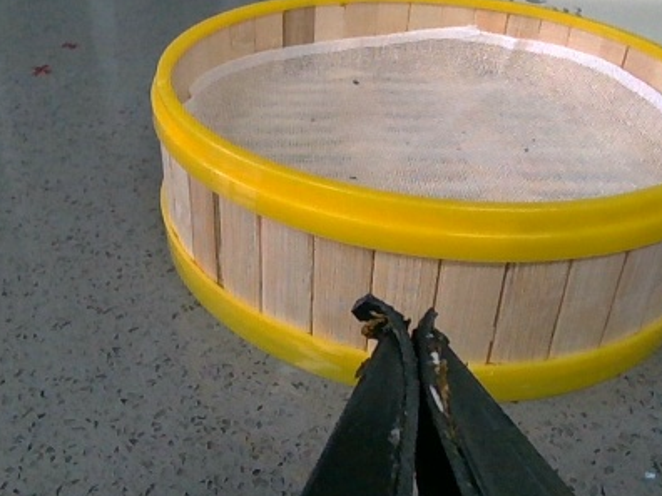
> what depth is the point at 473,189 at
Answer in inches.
9.9 in
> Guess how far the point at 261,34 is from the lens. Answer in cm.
31.7 cm
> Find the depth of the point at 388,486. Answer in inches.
2.7 in
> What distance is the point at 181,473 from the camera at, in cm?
17.9 cm
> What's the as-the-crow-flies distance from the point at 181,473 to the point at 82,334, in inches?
2.6 in
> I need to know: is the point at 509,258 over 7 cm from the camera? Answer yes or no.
yes
